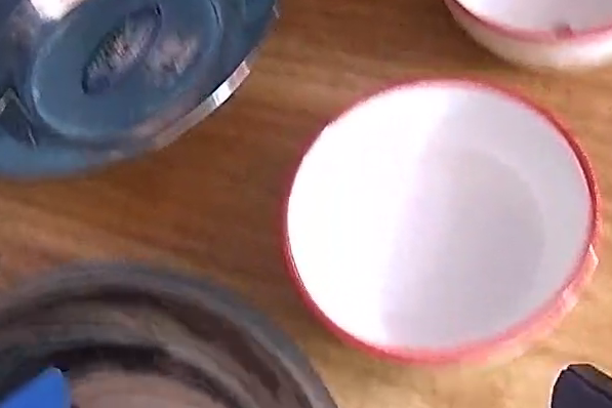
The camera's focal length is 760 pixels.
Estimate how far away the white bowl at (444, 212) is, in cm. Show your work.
Physical size ~ 8.7 cm
Edge pixels: (286, 222), (598, 222)
Size in pixels = 598 - 286 = 312 px
Distance = focal length * physical size / size in pixels = 760 * 8.7 / 312 = 21.2 cm
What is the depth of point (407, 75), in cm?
27.7
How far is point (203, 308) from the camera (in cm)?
21.6
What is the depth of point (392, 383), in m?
0.220
